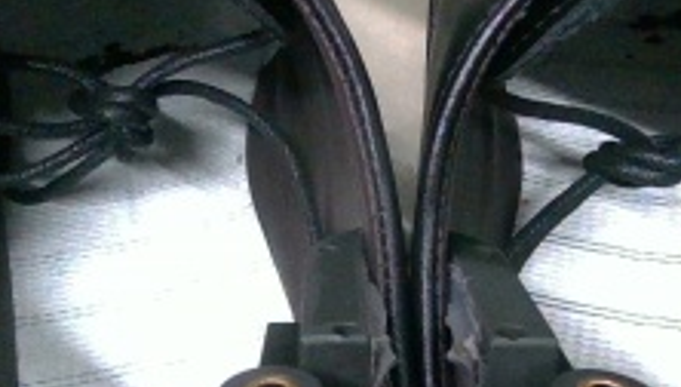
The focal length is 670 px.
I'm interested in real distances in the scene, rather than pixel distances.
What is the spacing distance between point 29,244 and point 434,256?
0.393ft

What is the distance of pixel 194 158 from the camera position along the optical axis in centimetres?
18.3

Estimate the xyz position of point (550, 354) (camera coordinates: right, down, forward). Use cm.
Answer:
(2.4, 1.8, 7.4)

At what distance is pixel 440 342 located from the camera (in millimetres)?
85

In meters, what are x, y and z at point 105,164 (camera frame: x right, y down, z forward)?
(-0.063, -0.008, 0.179)

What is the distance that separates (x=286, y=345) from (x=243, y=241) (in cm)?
10.1

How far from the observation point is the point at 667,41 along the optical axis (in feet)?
0.586

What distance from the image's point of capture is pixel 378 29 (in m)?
0.262

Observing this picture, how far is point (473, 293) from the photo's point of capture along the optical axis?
8.3 cm

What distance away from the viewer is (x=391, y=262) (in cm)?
9.2

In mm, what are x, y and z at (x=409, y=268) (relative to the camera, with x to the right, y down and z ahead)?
(9, 10, 92)

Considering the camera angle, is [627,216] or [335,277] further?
[627,216]

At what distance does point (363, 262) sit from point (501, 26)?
39 mm

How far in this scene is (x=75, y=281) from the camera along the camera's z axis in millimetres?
168

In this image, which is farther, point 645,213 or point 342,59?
point 645,213

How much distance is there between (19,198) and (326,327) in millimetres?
118

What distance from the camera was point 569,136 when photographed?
17.4cm

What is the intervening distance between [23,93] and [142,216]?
0.042 metres

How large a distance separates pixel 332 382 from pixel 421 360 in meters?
0.014

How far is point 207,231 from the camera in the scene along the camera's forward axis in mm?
181
